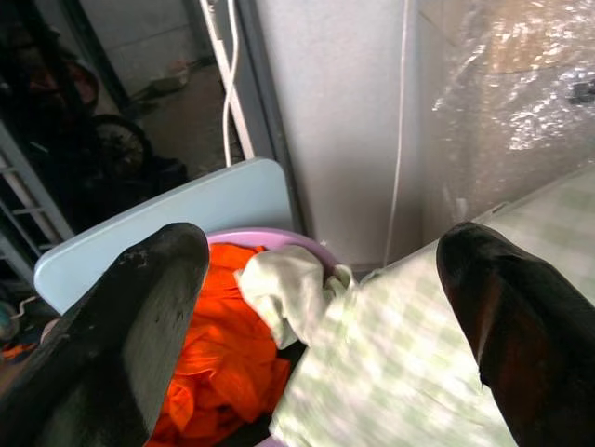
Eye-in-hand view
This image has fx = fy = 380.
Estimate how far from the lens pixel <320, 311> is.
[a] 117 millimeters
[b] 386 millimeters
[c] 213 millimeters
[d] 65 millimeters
b
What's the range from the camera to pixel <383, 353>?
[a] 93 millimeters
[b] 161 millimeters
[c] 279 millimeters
c
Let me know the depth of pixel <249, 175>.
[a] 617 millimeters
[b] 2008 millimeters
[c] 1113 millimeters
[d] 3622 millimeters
a
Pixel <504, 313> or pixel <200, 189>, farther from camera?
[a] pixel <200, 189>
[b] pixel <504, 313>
a
